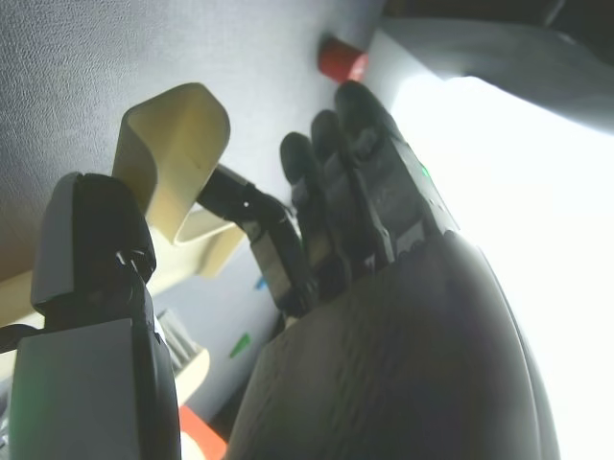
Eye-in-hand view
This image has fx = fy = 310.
Depth of the surface at (234, 57) from the viewer in inches? Tell me briefly.
Estimated at 6.9 inches.
Depth of the surface at (540, 57) from the viewer in inches? Tell me briefly.
Estimated at 10.7 inches.
Depth of the surface at (96, 137) from the viewer in inches? Tell me briefly.
Estimated at 5.4 inches.
